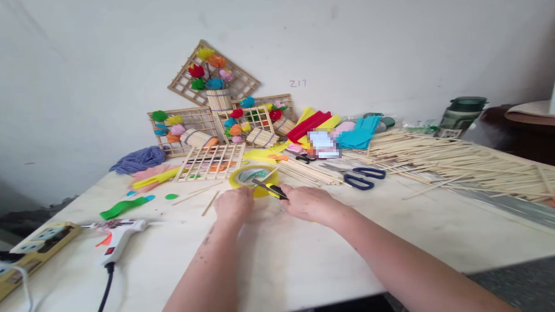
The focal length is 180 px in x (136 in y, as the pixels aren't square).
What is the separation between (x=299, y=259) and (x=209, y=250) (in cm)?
13.6

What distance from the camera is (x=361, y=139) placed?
24.16 inches

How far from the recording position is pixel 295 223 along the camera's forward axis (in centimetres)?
34.1

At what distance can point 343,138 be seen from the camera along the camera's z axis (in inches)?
25.34

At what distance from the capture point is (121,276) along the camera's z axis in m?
0.270

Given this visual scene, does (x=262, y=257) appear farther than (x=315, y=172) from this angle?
No

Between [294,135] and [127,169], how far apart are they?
578mm

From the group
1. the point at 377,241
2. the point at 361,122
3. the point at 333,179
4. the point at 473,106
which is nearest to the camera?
the point at 377,241

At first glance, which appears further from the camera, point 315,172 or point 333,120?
point 333,120

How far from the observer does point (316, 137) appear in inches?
25.61

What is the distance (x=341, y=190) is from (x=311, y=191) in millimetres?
155

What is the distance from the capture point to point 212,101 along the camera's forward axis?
64.6 cm

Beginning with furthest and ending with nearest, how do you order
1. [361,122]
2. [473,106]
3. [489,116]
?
[489,116]
[361,122]
[473,106]

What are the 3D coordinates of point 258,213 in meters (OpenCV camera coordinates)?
(-0.040, 0.162, 0.372)

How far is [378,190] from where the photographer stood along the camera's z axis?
16.17 inches

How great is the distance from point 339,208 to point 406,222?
17.9 centimetres

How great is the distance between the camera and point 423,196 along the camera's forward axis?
15.06 inches

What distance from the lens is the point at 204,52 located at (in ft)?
1.820

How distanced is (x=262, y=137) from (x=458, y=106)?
2.006 feet

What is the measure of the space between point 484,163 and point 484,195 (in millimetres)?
156

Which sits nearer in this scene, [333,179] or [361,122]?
[333,179]

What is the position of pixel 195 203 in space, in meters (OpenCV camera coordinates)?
(-0.197, 0.152, 0.425)

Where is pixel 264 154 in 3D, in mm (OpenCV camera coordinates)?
(-43, -7, 622)
